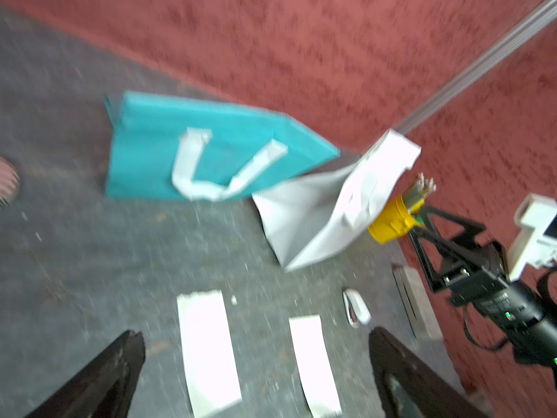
**distance from camera to the spot at pixel (208, 224)?
a. 187 mm
b. 393 mm**
b.

**Of the spot at pixel (166, 59) and the spot at pixel (229, 150), which has the smaller depth?
a. the spot at pixel (166, 59)
b. the spot at pixel (229, 150)**
b.

**The spot at pixel (425, 230): less than 160 mm from camera?
a. Yes
b. No**
b.

**Of the spot at pixel (133, 335) and the spot at pixel (193, 304), which one is farther from the camera?
a. the spot at pixel (133, 335)
b. the spot at pixel (193, 304)**
b.

**How far is the spot at pixel (425, 230) located from the spot at pixel (208, 224)?
a. 524 mm
b. 318 mm**
b.

**I'm wondering how far the spot at pixel (166, 59) is from the spot at pixel (403, 334).
a. 1597 mm
b. 800 mm**
b.

**Give an estimate of the distance between the spot at pixel (133, 335) and the spot at pixel (229, 150).
a. 216 mm
b. 419 mm
c. 1586 mm
d. 816 mm**
a.

